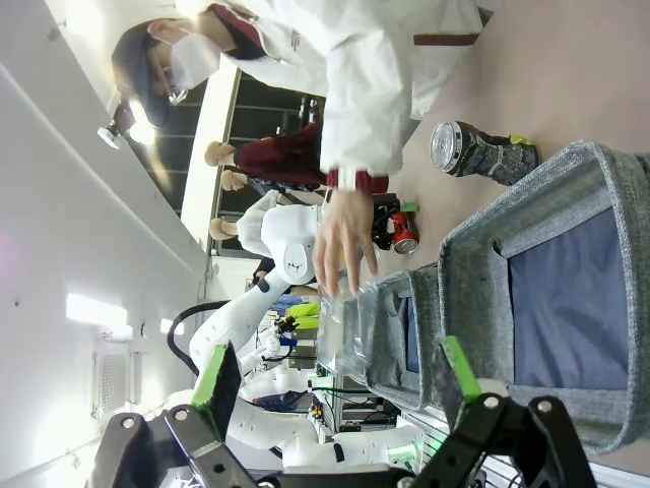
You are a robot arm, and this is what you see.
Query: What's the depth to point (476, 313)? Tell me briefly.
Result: Roughly 1.5 feet from the viewpoint.
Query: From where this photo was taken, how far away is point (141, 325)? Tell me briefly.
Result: 10.6 feet or so.
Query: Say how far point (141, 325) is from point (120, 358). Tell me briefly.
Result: approx 1.8 feet
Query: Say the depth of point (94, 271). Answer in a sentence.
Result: I'd say 8.0 feet.
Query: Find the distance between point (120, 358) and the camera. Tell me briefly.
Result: Somewhere near 8.9 feet.
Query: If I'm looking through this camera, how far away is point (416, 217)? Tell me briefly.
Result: Roughly 2.6 feet from the viewpoint.
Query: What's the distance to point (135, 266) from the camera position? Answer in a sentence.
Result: The depth is 10.4 feet.
